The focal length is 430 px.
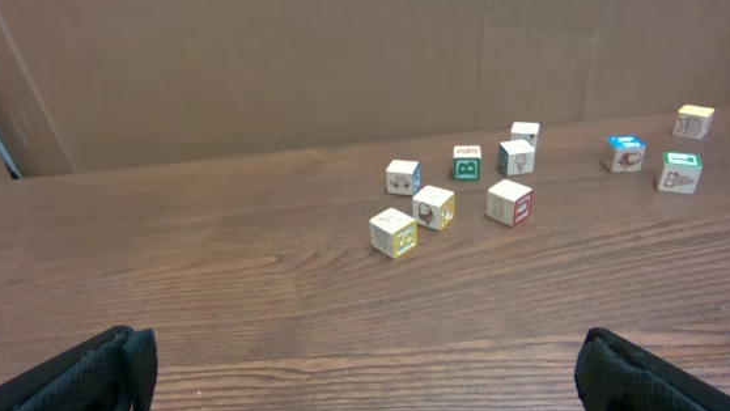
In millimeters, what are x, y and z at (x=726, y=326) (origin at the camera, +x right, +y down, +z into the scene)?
(242, 81, 292)

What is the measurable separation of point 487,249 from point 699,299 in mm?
153

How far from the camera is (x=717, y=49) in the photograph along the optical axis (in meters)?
0.57

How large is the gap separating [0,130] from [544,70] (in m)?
0.82

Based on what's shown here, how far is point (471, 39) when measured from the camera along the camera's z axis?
0.55 m

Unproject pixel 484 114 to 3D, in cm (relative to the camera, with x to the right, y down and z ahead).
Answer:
(16.9, -12.9, 60.6)

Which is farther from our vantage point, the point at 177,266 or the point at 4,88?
the point at 4,88

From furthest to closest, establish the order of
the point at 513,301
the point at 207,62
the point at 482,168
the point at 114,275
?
the point at 207,62 → the point at 482,168 → the point at 114,275 → the point at 513,301

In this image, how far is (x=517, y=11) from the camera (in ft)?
1.76

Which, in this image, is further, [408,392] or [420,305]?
[420,305]

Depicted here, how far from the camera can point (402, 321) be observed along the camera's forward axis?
0.32 meters

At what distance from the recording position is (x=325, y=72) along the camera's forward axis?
58.0cm

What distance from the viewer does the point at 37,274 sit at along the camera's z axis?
0.41m

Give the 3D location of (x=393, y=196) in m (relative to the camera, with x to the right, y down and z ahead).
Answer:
(0.031, -0.010, 0.478)

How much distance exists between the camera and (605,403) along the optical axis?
0.08 meters

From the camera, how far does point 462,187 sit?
1.578ft

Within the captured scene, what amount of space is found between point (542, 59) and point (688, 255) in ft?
1.04

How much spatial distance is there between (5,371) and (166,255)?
152mm

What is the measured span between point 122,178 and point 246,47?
0.26 m

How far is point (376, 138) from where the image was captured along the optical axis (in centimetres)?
62.9

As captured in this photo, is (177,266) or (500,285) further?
(177,266)

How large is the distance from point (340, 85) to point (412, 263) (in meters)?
0.31

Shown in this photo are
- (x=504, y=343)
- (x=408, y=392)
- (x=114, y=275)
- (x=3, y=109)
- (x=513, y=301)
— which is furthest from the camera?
(x=3, y=109)
